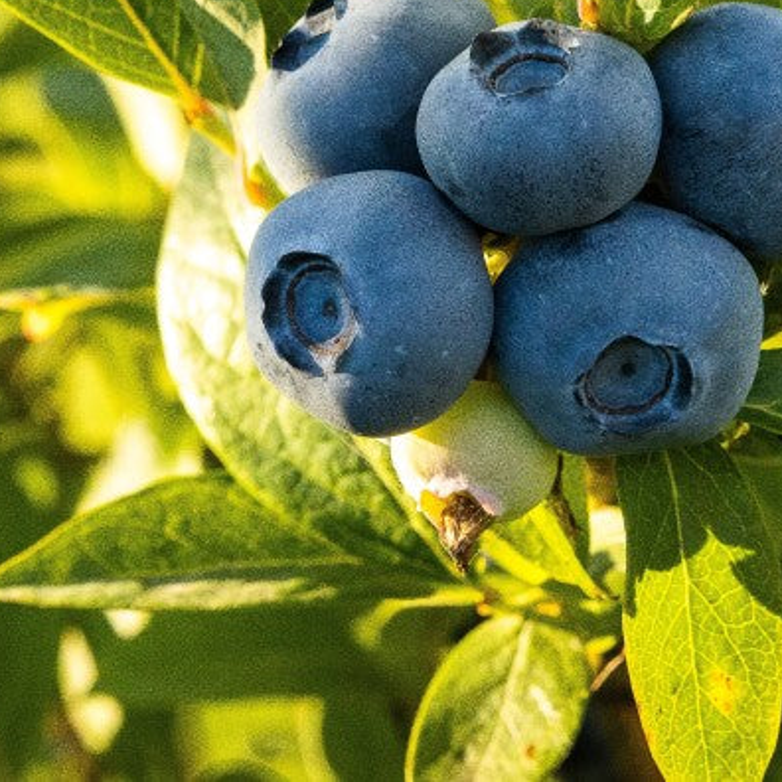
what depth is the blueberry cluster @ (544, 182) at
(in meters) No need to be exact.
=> That's 0.15 m.
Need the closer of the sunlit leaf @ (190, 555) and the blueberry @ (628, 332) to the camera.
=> The blueberry is closest.
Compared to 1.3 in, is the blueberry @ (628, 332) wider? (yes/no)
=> no
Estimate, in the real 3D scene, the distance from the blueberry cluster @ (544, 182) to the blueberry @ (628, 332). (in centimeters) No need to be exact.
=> 1 cm
